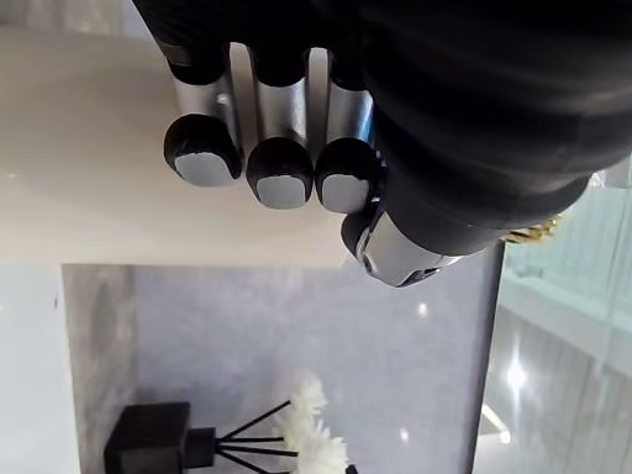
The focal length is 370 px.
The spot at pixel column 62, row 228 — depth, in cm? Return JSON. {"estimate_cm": 13.3}
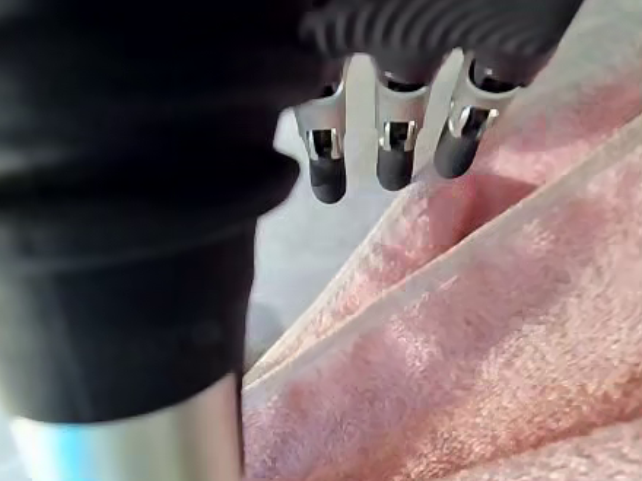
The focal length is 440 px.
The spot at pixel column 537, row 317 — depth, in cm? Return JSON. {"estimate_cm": 12.8}
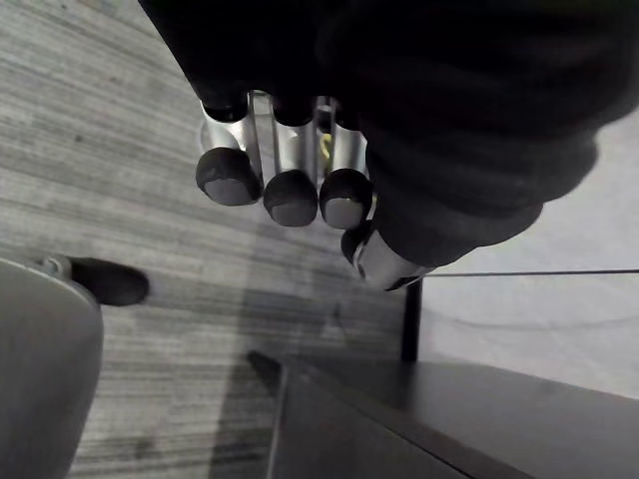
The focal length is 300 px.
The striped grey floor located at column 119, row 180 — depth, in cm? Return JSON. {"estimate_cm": 52.0}
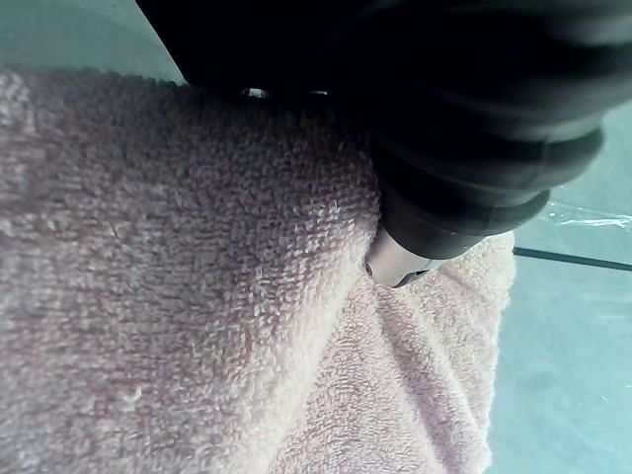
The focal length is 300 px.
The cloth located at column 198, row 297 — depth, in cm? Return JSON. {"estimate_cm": 8.3}
